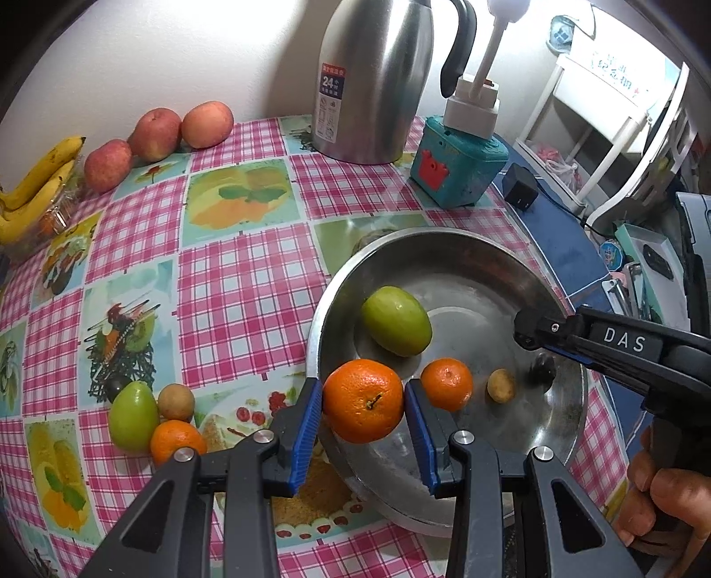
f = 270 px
**Question:** Set the gripper width for the green fruit seen at (396,319): how wide is it (inches)?
**Answer:** around 2.0 inches

**Question:** How far is it from the green fruit seen at (396,319) over to the orange seen at (364,402) (inches)?
**Answer:** around 3.1 inches

**Question:** Could you figure out which of the orange seen at (364,402) and the green fruit seen at (396,319) is farther away?
**Answer:** the green fruit

